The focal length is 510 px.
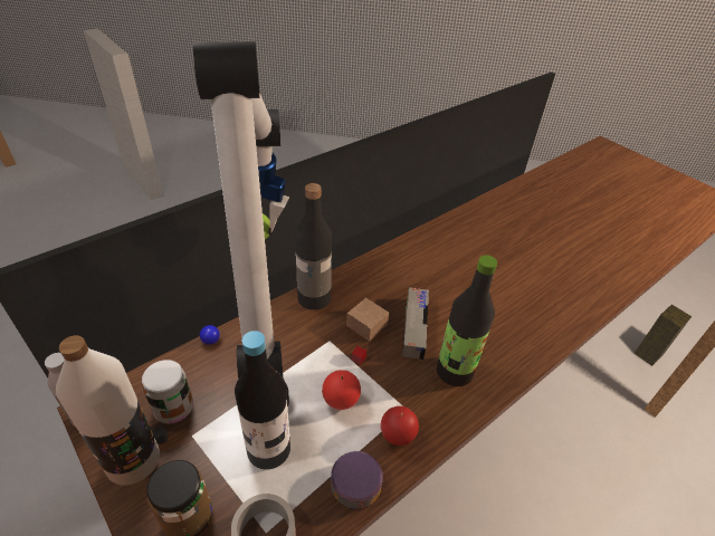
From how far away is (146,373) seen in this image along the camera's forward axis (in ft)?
2.853

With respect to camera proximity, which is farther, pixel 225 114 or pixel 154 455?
pixel 154 455

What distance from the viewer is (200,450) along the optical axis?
88.0cm

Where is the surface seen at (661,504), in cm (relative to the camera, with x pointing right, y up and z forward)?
(107.6, -83.5, 178.8)

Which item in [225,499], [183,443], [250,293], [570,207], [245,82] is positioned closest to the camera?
[245,82]

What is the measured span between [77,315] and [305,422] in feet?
1.971

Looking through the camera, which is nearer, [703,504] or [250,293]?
[250,293]

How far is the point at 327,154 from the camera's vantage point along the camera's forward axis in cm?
136.6

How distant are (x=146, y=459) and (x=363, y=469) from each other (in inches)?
13.89

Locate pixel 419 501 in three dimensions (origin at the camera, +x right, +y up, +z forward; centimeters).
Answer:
(21.5, -81.0, 175.1)

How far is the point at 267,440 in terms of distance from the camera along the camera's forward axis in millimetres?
795

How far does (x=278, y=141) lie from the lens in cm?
93.2

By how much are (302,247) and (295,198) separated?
1.270 ft

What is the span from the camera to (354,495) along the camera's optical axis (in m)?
0.801

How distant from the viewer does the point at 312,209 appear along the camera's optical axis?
3.195ft

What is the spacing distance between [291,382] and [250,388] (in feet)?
0.898

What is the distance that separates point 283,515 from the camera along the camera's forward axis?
31.33 inches
